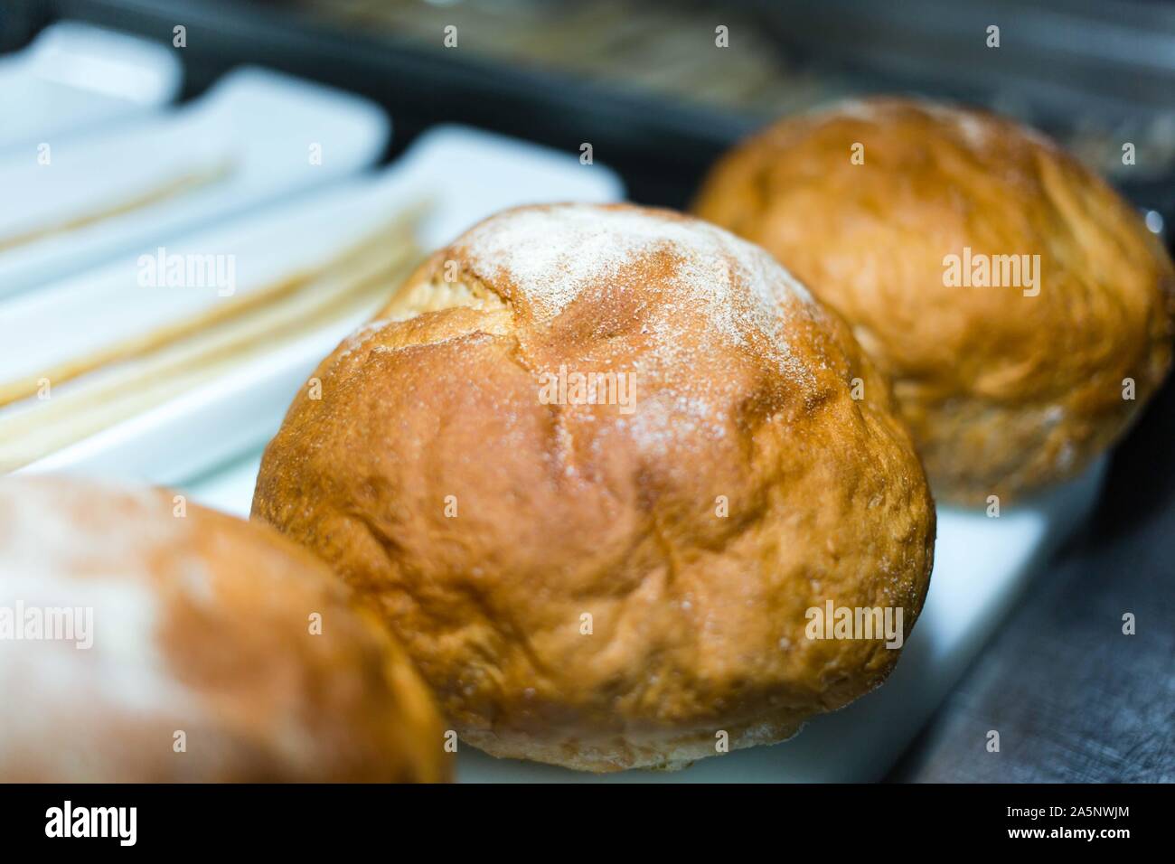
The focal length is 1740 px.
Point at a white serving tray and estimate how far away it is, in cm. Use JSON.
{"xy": [878, 715], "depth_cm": 29.8}
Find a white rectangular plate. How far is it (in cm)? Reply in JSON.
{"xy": [263, 258], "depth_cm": 37.6}
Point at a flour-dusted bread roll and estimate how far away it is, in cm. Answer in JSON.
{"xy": [610, 487], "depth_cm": 25.6}
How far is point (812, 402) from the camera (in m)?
0.275
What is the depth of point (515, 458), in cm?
25.8
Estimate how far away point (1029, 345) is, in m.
0.328
